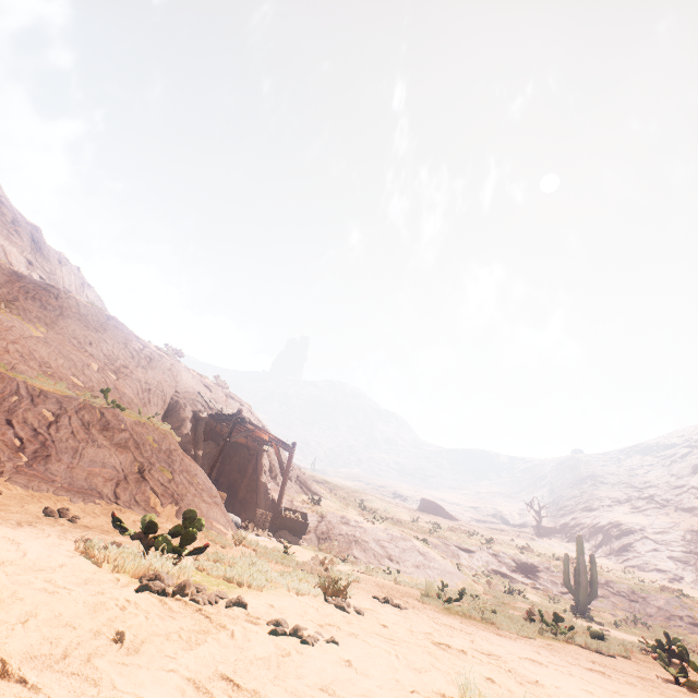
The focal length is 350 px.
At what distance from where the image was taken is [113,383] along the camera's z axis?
14031mm

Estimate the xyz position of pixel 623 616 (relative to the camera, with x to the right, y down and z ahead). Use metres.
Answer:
(17.39, 16.97, 22.12)

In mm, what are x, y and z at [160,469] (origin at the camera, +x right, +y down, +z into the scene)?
(-5037, 3227, 9344)

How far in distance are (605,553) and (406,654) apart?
59662mm

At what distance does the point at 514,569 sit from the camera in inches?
1032

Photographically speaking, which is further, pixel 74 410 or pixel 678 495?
pixel 678 495

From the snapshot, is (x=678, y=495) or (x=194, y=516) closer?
(x=194, y=516)

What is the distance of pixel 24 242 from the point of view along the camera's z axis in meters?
33.3

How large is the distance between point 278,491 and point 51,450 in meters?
15.1

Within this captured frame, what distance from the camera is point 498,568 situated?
1022 inches

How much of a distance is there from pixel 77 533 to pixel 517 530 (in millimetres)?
71912

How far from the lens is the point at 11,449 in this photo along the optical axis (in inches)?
279

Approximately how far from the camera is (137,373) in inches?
639

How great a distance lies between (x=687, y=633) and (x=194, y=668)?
3197 cm

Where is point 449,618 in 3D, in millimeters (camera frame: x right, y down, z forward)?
(1803, 4825, 6238)

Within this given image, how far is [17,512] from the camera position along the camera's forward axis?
16.8 feet

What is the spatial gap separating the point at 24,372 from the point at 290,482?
52.7ft

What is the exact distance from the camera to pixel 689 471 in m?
64.6

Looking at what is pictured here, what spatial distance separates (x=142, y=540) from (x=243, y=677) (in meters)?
3.58

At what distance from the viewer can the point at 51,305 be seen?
15234 millimetres

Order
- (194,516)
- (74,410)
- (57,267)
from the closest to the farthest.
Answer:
(194,516) < (74,410) < (57,267)

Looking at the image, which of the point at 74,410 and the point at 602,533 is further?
the point at 602,533

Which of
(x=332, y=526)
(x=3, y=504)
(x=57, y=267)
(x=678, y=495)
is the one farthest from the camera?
(x=678, y=495)
